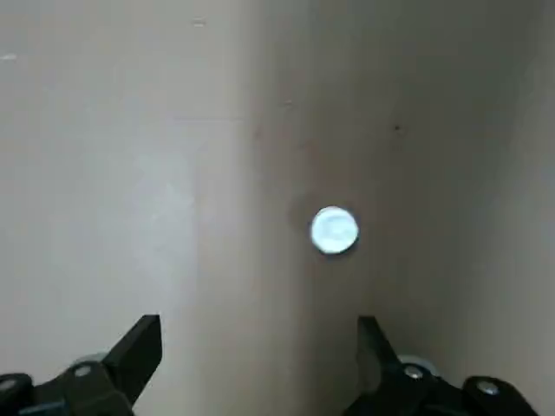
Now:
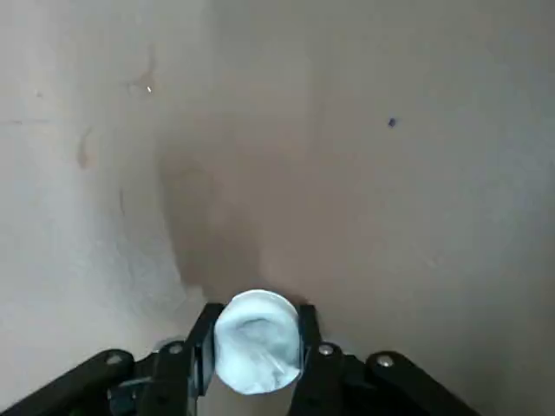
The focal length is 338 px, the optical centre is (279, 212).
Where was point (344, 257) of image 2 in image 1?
[370, 191]
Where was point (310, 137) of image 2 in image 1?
[360, 132]
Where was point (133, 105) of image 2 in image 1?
[281, 113]
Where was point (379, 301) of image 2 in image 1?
[385, 214]
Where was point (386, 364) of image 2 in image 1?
on the gripper
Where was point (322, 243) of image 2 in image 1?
[360, 183]
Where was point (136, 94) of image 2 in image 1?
[283, 109]
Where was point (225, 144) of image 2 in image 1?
[320, 133]
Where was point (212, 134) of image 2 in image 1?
[315, 129]
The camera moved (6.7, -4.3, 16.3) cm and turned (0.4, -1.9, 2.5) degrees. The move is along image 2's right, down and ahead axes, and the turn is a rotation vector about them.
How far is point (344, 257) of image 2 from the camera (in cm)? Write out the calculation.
Same point in image 1: (370, 191)
Lens distortion: small
With the camera's turn undone = (370, 191) rotated by (-0.4, 1.9, -2.5) degrees = (381, 189)
Disparity in y = 189 - 257 = -68 px
Pixels from centre = 189 - 212 = -23 px
Depth = (focal length * move down - pixels from centre * move ahead) / disparity = (338 * (-4.3) - (-23) * 16.3) / (-68) = (-1453.4 - (-374.9)) / (-68) = -1078.5 / (-68) = 15.9 cm
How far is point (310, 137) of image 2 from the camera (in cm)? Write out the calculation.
Same point in image 1: (360, 132)
Lens distortion: small
With the camera's turn undone = (360, 132) rotated by (-0.4, 1.9, -2.5) degrees = (368, 130)
Disparity in x = 368 - 310 = 58 px
Pixels from centre = 368 - 279 = 89 px
Depth = (focal length * move right - pixels from centre * move ahead) / disparity = (338 * 6.7 - 89 * 16.3) / 58 = (2264.6 - 1450.7) / 58 = 813.9 / 58 = 14.0 cm
